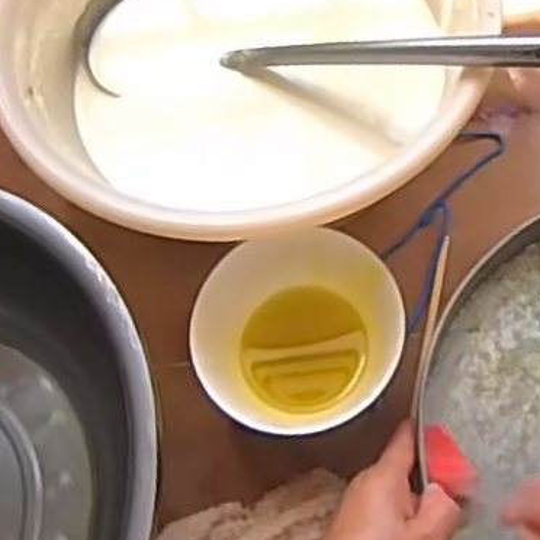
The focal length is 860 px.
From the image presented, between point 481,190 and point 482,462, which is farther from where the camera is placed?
point 481,190

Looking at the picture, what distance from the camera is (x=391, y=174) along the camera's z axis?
53.5 centimetres

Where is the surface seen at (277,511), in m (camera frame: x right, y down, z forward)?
(0.007, 0.140, 0.550)

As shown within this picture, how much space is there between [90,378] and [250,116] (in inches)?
8.72

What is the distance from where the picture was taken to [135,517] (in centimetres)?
44.9

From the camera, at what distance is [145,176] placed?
0.637 metres

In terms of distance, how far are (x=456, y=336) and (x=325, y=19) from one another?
270 mm

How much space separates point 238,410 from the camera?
0.532m

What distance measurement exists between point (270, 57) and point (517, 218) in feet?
0.716

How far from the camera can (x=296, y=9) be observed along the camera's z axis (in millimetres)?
680

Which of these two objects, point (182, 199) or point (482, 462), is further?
point (182, 199)

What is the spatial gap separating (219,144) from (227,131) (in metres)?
0.012

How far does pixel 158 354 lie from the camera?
63.5 centimetres

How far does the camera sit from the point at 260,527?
21.39 inches

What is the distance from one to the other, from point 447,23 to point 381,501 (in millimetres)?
341

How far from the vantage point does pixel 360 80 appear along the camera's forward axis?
25.37 inches

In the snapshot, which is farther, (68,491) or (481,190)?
(481,190)

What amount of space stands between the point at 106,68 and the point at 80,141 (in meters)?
0.066

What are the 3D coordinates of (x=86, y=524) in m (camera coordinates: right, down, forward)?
(-0.108, 0.148, 0.564)

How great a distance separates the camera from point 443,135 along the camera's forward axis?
52.9cm

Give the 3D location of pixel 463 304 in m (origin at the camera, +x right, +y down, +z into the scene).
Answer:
(0.134, 0.022, 0.598)
